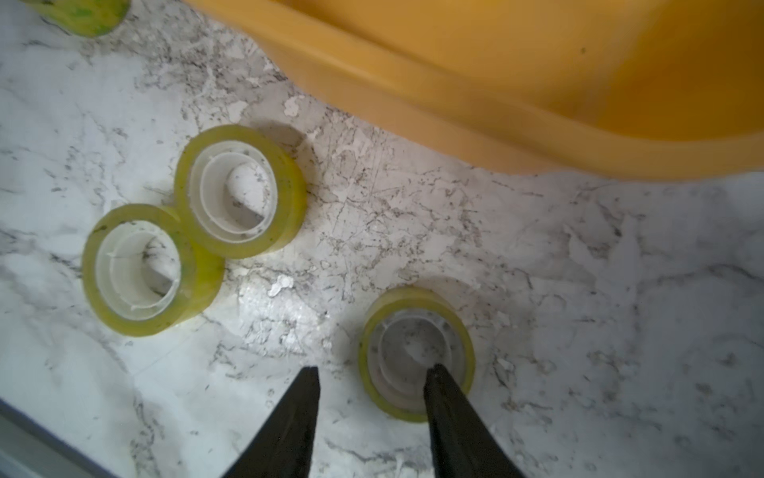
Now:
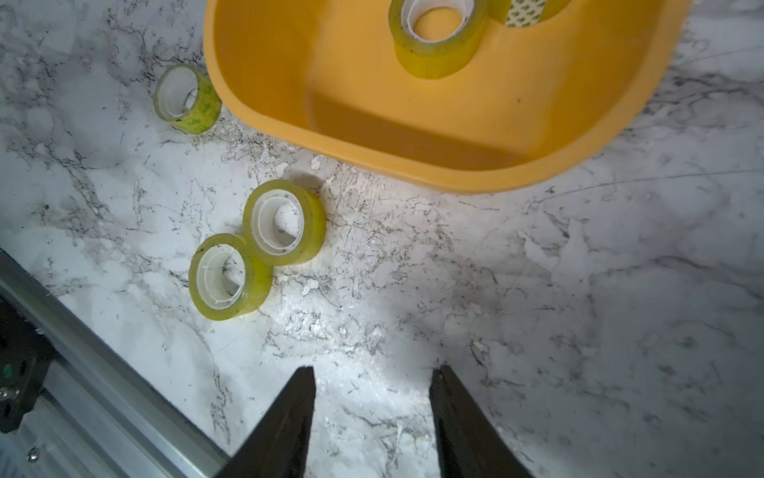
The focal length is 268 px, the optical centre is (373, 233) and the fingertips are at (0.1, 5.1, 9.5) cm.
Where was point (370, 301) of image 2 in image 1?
[367, 306]
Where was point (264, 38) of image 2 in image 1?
out of view
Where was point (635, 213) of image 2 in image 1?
[697, 212]
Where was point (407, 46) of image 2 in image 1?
out of view
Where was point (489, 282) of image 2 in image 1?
[522, 286]
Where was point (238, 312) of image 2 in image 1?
[170, 324]
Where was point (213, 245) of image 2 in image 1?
[124, 221]
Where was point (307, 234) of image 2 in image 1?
[282, 213]
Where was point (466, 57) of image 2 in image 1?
out of view
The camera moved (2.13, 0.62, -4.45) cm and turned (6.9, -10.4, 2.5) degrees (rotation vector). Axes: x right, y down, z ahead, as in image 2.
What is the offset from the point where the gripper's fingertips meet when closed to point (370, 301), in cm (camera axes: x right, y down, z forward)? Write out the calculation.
Match in image 1: (367, 306)
Lens distortion: small
With the camera's turn undone = (367, 306) rotated by (-6.9, 10.4, -2.5) degrees = (421, 343)
Disparity in x = 421 - 370 = 51 px
Pixels from centre = 421 - 373 = 48 px
Depth = (focal length * move right - pixels from centre * move ahead) / disparity = (268 * 2.13 - 48 * (-4.45)) / 51 = (570.84 - (-213.6)) / 51 = 784.44 / 51 = 15.4 cm
Right of the camera ~ -0.2 cm
Down from the camera ~ 3.6 cm
Offset = (right, down, depth) - fingertips = (-0.2, 3.6, 15.4) - (0.1, 5.1, 9.5) = (-0.3, -1.5, 5.9) cm
Would the fingertips close on that exact spot? no
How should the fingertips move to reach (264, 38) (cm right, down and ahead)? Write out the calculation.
Match in image 1: out of view, so can't triangulate
Estimated depth ~ 13.6 cm
Right of the camera ~ -5.5 cm
Down from the camera ~ -9.3 cm
Offset = (right, down, depth) - fingertips = (-5.5, -9.3, 13.6) - (0.1, 5.1, 9.5) = (-5.6, -14.4, 4.1) cm
Would the fingertips close on that exact spot? no
